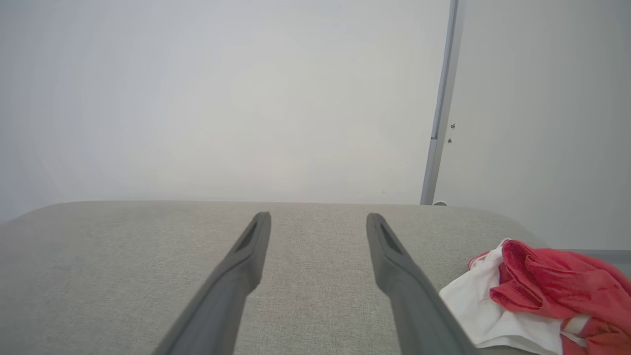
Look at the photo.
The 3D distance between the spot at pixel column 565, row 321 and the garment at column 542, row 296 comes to 6 centimetres.
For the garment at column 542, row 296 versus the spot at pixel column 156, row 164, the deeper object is the spot at pixel column 156, row 164.
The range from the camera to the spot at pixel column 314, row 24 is 53 centimetres.
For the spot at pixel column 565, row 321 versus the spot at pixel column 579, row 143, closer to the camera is the spot at pixel column 565, row 321.
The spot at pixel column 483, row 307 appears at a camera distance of 25 centimetres.
